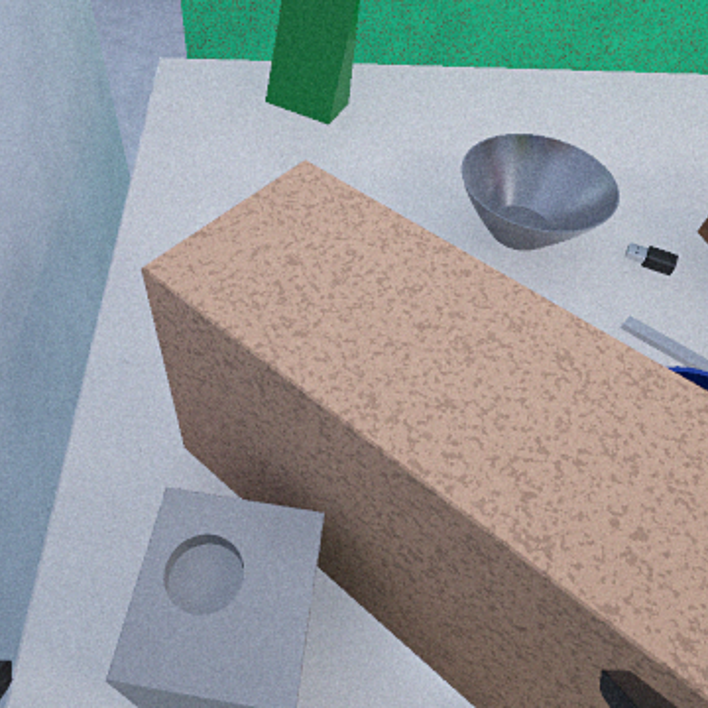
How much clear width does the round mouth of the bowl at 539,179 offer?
Approx. 3.8 in
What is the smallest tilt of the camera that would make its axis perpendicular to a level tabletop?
Approx. 37°
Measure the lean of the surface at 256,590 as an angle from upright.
Approx. 90°
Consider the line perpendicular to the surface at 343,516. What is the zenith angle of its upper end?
Approx. 90°
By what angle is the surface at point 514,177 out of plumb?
Approx. 37°
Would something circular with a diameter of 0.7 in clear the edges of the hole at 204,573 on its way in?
Yes
